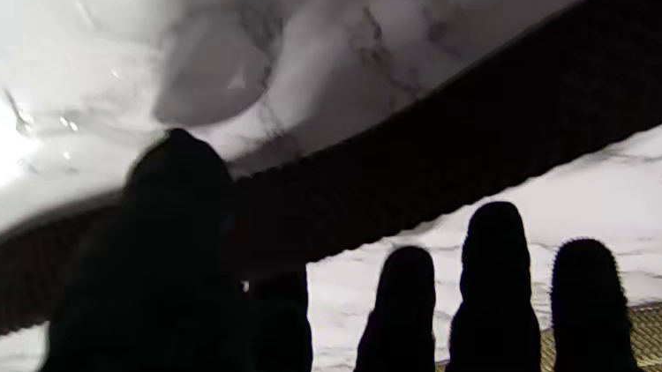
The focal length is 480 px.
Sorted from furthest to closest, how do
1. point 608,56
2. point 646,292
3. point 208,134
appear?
point 646,292 → point 208,134 → point 608,56

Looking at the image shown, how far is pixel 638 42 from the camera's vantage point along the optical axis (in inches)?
3.40

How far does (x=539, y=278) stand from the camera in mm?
222

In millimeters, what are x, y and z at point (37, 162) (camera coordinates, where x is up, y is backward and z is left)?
(6, -130, 74)

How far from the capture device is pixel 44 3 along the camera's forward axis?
0.298 ft

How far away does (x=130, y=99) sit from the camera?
0.367 feet

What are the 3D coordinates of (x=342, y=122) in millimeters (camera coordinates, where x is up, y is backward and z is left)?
(15, -119, -3)

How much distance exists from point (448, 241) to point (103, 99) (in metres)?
0.126

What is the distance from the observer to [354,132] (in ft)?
0.399

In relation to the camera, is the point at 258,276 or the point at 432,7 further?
the point at 258,276

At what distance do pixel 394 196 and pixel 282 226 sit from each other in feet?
0.104

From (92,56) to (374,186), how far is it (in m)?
0.066

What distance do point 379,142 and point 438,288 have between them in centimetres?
12.8

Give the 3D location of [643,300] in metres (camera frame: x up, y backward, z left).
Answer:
(-0.066, -0.260, -0.180)

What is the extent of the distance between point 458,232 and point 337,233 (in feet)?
0.236

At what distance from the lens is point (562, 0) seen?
0.090 m

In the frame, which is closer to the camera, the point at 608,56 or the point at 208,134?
the point at 608,56

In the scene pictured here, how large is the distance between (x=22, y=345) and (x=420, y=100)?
249 mm

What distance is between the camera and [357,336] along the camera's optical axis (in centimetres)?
28.1

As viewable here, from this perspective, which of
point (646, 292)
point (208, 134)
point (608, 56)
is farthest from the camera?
point (646, 292)

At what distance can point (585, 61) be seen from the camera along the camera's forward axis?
0.091m

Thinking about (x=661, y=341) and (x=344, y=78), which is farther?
(x=661, y=341)

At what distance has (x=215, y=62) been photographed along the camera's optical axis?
0.103m
